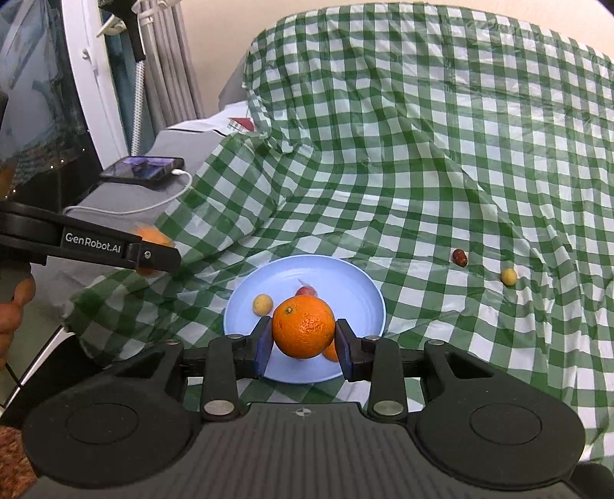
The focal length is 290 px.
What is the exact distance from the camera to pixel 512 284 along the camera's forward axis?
0.345m

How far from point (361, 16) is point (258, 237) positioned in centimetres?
56.8

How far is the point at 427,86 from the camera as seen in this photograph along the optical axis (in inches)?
19.41

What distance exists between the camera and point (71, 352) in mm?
285

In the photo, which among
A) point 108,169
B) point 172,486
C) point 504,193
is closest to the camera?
point 172,486

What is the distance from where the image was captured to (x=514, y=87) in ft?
1.366

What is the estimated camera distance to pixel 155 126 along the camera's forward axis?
799 millimetres

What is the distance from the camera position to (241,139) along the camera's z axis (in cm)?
51.2

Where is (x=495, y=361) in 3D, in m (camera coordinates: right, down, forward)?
(0.228, 0.124, 0.272)

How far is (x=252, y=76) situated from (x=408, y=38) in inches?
15.93

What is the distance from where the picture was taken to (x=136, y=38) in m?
0.513

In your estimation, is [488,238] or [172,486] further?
[488,238]

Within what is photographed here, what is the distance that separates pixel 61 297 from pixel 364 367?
0.336 meters

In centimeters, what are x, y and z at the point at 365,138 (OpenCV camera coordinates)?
(12.8, -25.2, 56.4)

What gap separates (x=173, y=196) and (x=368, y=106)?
16.96 inches

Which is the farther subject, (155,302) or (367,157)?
(367,157)

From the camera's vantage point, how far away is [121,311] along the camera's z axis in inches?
11.25

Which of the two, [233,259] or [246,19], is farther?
[246,19]

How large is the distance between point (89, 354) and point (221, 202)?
0.315 metres

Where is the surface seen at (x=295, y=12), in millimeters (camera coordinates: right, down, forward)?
(-29, -735, 627)

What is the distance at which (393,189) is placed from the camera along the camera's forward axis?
55.3 cm

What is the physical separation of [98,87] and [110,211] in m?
0.862

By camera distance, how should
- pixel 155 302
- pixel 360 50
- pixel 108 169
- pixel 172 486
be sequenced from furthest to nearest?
pixel 360 50
pixel 108 169
pixel 155 302
pixel 172 486
